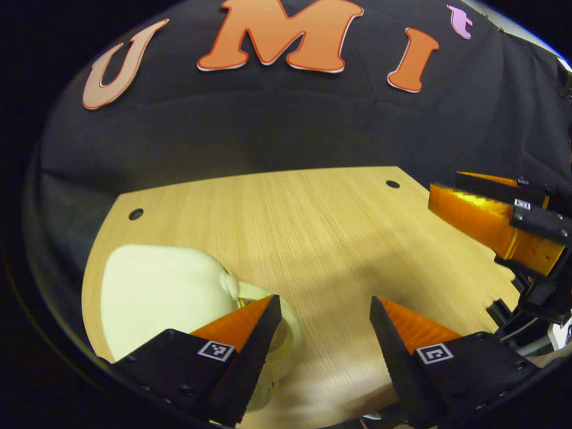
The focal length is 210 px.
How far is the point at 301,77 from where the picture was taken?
1.553ft

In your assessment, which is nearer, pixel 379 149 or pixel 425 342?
pixel 425 342

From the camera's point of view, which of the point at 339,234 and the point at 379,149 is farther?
the point at 379,149

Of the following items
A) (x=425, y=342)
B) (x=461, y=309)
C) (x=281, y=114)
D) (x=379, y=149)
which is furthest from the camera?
(x=379, y=149)

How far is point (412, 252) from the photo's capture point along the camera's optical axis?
0.460m

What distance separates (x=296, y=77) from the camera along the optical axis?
0.473 m

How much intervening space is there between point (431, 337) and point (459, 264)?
556 mm

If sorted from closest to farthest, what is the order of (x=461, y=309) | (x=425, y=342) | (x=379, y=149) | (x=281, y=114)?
(x=425, y=342), (x=461, y=309), (x=281, y=114), (x=379, y=149)

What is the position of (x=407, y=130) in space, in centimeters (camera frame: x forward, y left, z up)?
(63.8, -46.1, 38.7)

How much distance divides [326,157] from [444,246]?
548 mm

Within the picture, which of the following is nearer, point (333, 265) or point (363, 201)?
point (333, 265)

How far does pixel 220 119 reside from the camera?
0.539 meters

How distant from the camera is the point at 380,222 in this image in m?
0.557

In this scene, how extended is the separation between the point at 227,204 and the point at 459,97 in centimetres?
103.8

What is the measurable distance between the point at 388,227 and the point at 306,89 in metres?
0.541

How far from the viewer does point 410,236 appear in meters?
0.507

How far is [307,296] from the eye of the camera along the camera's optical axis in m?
0.389

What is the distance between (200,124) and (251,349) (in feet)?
2.116

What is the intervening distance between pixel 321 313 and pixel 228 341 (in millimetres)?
328

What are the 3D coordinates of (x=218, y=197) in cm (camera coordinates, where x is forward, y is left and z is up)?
(65.6, 22.7, 6.3)

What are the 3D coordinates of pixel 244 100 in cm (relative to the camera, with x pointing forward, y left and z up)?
(50.7, 14.2, 37.3)

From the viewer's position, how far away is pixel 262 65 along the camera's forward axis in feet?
1.366

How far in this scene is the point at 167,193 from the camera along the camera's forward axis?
2.198 ft
